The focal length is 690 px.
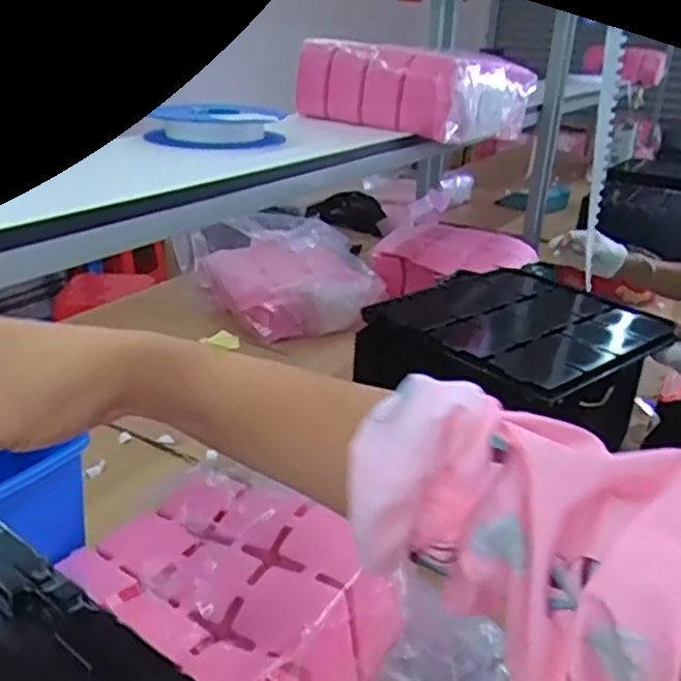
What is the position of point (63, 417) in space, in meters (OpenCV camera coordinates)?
(-0.112, 0.031, 0.278)

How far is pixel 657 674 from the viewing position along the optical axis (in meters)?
0.220

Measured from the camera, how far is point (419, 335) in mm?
945

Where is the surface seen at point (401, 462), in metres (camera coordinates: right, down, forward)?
(0.024, 0.049, 0.277)

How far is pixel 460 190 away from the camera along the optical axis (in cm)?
266.3

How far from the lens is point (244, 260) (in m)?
1.596

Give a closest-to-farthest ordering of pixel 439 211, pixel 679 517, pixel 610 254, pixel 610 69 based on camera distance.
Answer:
pixel 679 517
pixel 610 69
pixel 610 254
pixel 439 211

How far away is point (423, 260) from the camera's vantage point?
1560 millimetres

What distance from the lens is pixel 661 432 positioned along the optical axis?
1284 millimetres

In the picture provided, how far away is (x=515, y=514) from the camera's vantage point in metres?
0.270

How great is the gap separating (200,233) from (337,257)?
0.332 meters

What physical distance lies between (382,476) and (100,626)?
13.9 cm

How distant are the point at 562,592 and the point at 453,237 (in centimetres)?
135.4

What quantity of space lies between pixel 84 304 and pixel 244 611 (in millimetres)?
2151

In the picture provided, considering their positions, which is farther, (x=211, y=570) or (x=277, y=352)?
(x=277, y=352)

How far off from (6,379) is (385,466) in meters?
0.153

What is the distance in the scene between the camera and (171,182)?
1.345 metres

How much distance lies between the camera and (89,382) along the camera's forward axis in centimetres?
27.8

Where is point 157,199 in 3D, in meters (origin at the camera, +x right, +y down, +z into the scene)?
(-0.366, -0.283, 1.381)

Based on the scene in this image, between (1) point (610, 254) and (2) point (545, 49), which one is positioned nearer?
(1) point (610, 254)

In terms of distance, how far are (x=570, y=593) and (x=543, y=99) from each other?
157.3 cm

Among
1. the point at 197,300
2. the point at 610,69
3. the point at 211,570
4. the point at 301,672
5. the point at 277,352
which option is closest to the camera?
the point at 301,672

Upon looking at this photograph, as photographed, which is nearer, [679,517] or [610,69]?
[679,517]
